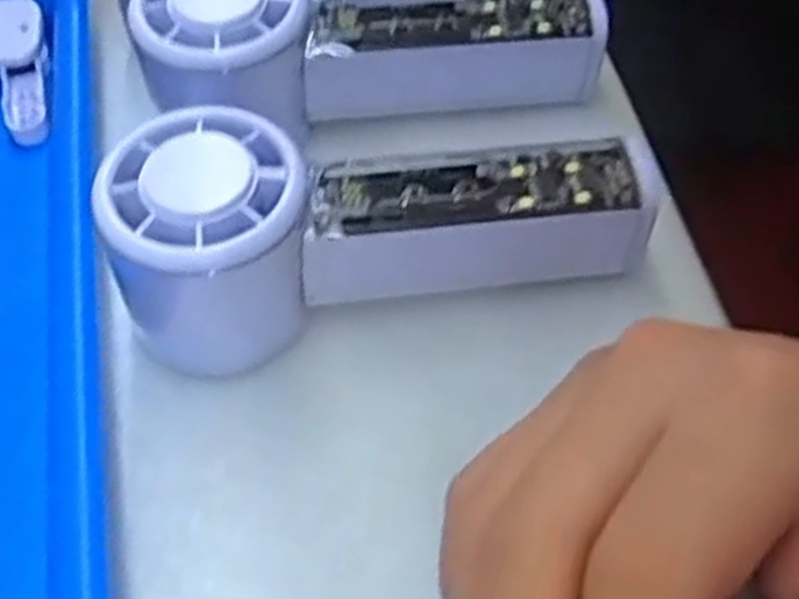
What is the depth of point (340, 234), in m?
0.27
